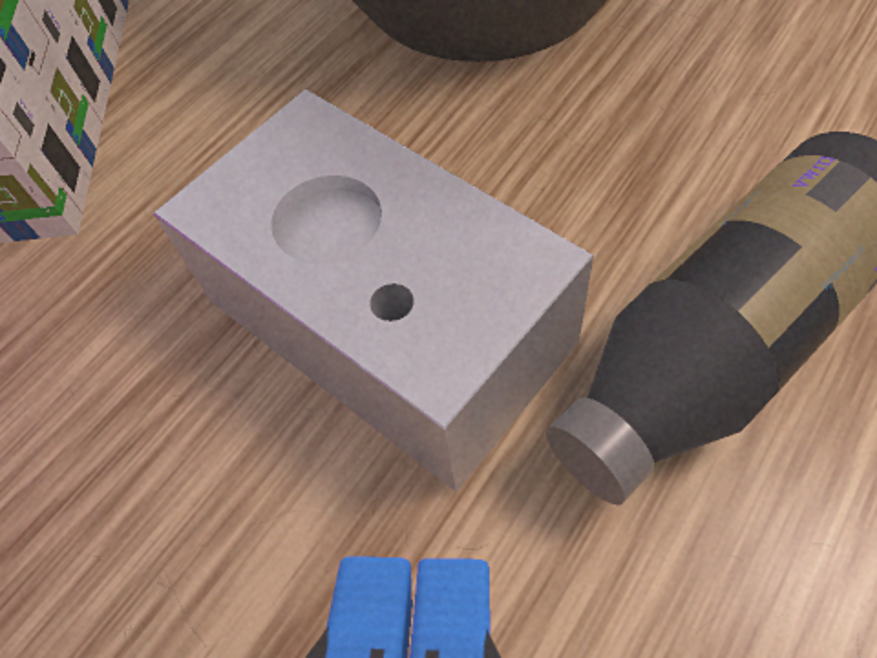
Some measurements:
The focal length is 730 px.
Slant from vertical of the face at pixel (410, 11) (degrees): 26°
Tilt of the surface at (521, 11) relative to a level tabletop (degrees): 64°
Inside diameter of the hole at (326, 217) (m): 0.035 metres
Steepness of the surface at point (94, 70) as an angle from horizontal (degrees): 90°
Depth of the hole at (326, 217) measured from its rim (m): 0.006 metres
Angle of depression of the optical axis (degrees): 59°
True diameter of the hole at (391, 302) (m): 0.013 metres
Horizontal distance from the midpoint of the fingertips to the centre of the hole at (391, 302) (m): 0.092 metres
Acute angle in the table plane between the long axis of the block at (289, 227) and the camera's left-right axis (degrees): 40°
